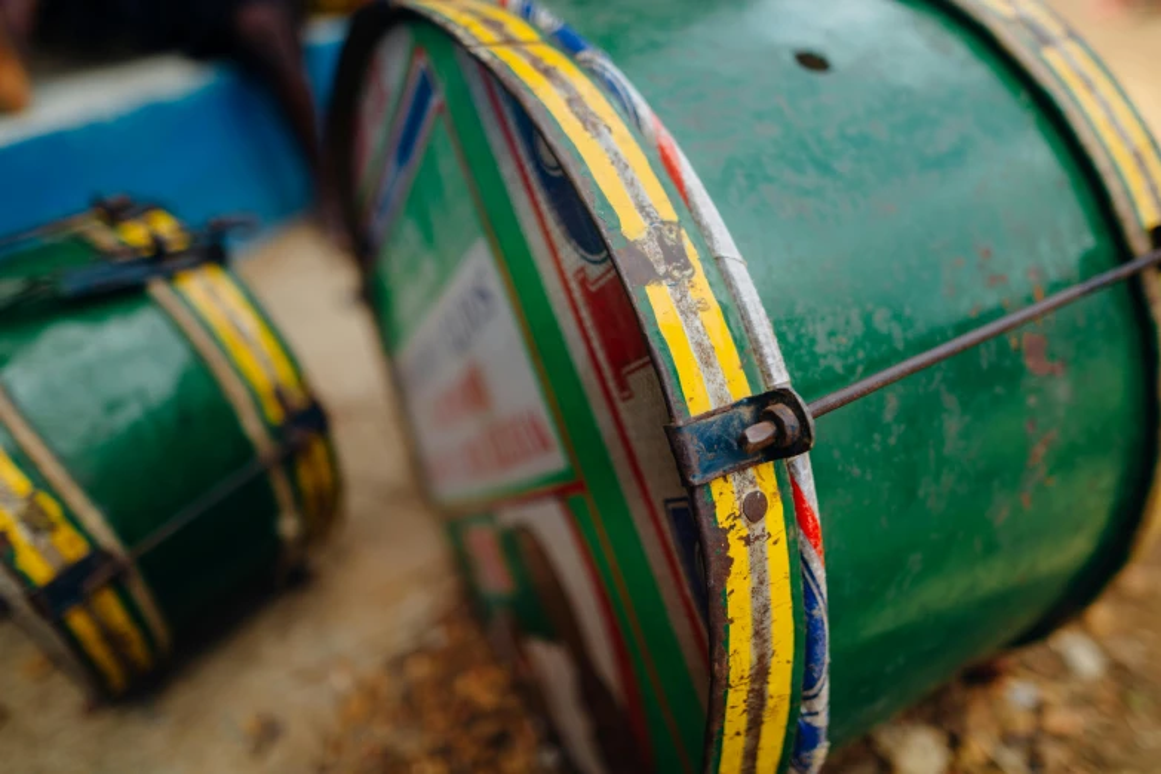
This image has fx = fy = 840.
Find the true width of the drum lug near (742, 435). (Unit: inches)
1.0
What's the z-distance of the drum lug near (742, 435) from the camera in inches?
12.7
